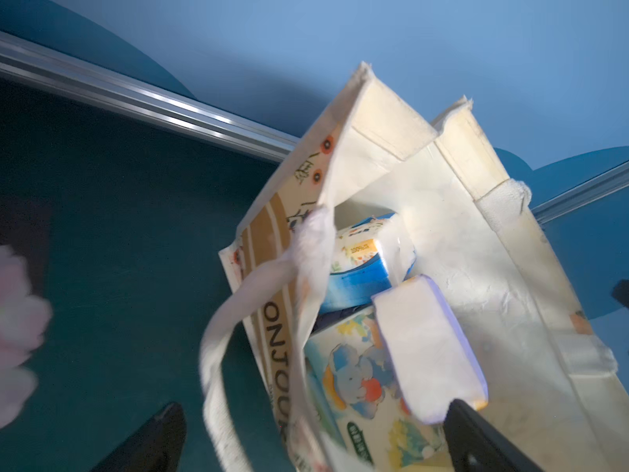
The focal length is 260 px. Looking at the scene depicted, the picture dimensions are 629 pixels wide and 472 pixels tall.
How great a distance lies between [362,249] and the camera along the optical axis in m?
0.232

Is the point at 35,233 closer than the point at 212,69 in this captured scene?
Yes

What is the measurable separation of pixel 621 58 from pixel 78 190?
2.307 feet

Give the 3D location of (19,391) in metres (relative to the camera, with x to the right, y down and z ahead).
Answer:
(-0.273, 0.134, 0.241)

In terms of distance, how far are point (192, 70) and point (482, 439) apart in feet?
1.413

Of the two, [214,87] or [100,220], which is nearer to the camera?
[100,220]

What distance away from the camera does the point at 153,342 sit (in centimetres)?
30.0

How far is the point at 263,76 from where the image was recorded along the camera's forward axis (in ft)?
1.199

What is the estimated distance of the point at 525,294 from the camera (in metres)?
0.244

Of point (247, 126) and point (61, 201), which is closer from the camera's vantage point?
point (61, 201)

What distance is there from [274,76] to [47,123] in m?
0.283

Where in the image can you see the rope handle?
(244, 294)

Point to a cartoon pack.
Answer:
(354,391)

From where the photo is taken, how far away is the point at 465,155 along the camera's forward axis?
0.675ft

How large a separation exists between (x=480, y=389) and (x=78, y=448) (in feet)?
1.172

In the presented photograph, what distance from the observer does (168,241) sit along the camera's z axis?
1.126 ft

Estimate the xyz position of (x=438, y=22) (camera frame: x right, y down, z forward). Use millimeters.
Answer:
(141, -226, 304)

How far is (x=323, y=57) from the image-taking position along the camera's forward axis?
0.343 meters

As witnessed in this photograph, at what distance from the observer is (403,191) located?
25.4 cm
